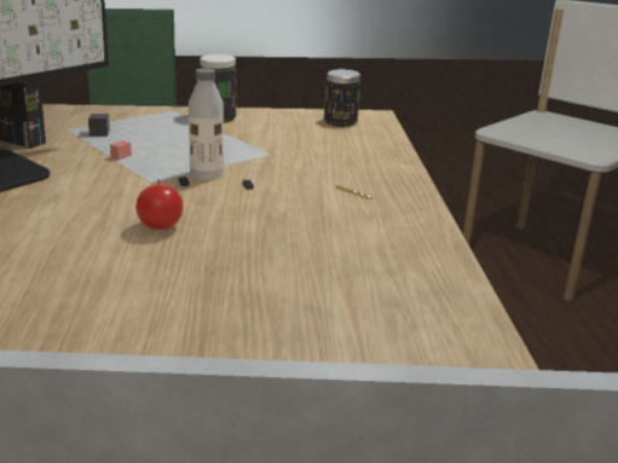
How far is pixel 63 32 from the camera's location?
1.159 m

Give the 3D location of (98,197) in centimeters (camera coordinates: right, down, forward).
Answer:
(-32.0, -5.1, 107.7)

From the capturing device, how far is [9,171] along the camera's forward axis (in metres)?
1.132

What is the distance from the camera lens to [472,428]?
53.8 centimetres

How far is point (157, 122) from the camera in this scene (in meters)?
1.436

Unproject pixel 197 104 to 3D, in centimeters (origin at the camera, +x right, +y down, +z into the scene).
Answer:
(-17.3, -19.7, 111.2)

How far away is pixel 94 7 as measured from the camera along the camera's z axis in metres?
1.191

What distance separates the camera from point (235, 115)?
146.6 cm

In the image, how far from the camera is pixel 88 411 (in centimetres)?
51.9

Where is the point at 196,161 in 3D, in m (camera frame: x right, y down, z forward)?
(-0.181, -0.113, 1.151)

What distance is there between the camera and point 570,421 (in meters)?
0.538

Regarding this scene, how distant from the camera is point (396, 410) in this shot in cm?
52.8
